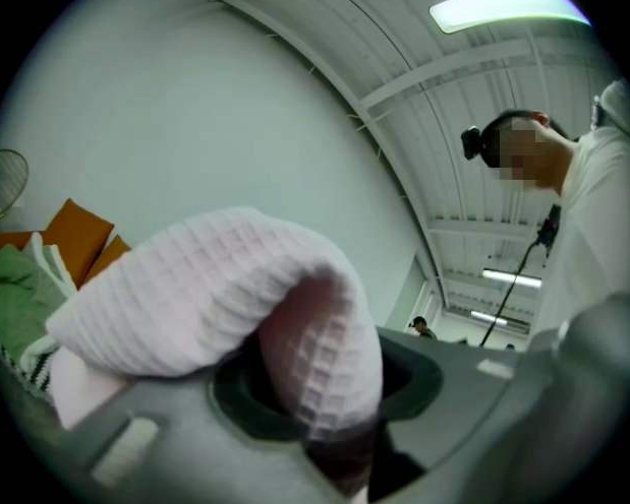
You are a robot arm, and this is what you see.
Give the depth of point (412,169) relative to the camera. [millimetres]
1513 mm.
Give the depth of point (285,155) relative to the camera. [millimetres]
974 mm.
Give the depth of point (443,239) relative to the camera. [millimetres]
2225 mm.
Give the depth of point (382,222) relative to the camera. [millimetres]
1628 mm.
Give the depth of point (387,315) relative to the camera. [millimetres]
2008 mm.
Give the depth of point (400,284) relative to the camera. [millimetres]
2074 mm.
